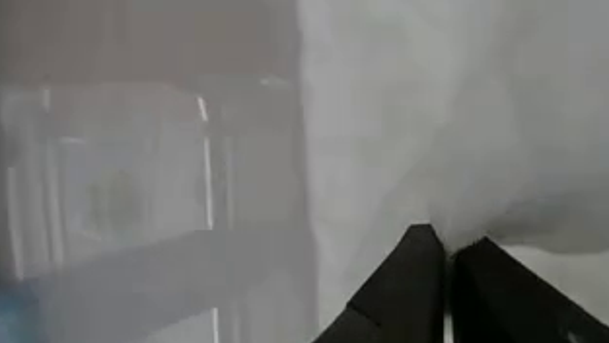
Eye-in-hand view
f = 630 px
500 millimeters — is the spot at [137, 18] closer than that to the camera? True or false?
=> True.
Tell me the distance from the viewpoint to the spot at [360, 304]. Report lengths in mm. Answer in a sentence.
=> The range from the camera to the spot at [360, 304] is 77 millimeters.
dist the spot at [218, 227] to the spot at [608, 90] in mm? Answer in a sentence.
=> Measured point to point, the spot at [218, 227] and the spot at [608, 90] are 163 millimeters apart.
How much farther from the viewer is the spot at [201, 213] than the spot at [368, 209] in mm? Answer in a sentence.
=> The spot at [201, 213] is more remote from the camera than the spot at [368, 209] by 63 millimeters.
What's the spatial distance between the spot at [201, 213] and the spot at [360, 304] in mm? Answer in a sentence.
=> From the spot at [201, 213] to the spot at [360, 304] it is 195 millimeters.
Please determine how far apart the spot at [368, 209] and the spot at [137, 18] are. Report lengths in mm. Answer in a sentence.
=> The distance separating the spot at [368, 209] and the spot at [137, 18] is roughly 141 millimeters.
